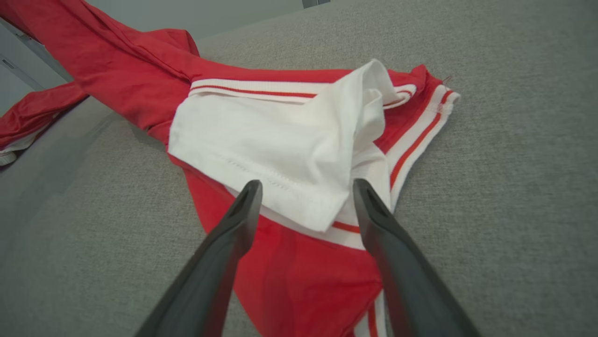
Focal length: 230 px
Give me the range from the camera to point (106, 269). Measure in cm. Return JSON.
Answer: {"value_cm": 15.9}
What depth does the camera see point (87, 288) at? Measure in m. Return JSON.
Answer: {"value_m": 0.157}
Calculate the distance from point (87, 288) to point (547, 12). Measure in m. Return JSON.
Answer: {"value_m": 0.407}
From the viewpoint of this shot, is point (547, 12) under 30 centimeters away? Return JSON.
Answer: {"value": true}
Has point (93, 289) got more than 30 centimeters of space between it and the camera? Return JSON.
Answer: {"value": false}
